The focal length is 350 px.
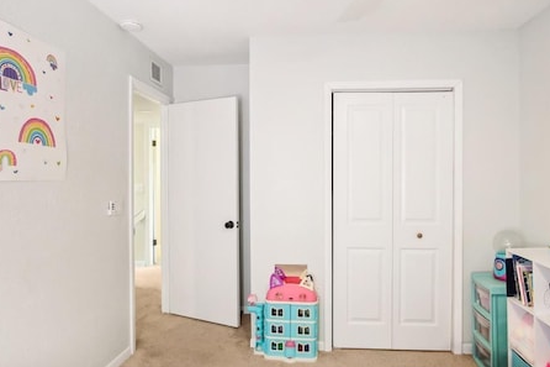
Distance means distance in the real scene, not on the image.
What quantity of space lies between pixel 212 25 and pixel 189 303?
2481 millimetres

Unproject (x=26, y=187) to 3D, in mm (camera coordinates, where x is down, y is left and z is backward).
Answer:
(16, 1221, -1751)

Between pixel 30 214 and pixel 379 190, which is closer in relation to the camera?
pixel 30 214

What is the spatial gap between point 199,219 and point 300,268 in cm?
111

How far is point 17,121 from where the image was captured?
1.69 m

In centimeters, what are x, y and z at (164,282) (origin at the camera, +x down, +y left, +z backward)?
(97, 109, -349)

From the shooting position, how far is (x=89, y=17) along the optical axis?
7.20ft

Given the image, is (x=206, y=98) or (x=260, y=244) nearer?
(x=260, y=244)

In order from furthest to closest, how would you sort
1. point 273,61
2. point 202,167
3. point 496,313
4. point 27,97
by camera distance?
1. point 202,167
2. point 273,61
3. point 496,313
4. point 27,97

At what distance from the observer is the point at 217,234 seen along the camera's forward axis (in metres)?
3.21

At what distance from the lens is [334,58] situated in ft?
8.68

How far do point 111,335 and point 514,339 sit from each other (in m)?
2.63

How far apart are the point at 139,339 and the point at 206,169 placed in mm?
1536

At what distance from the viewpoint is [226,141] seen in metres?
3.16

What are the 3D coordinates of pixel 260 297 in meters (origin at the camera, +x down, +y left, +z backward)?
(0.90, 0.11, -2.77)

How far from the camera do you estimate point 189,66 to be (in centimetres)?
351

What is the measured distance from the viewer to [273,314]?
8.53 feet

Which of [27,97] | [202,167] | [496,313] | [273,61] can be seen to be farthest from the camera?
[202,167]

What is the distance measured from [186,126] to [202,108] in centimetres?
25

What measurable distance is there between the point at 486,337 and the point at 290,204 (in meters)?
1.64

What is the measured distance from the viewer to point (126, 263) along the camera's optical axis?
265 centimetres

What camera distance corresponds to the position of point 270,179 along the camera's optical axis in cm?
273

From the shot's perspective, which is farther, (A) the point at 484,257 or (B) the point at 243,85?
(B) the point at 243,85
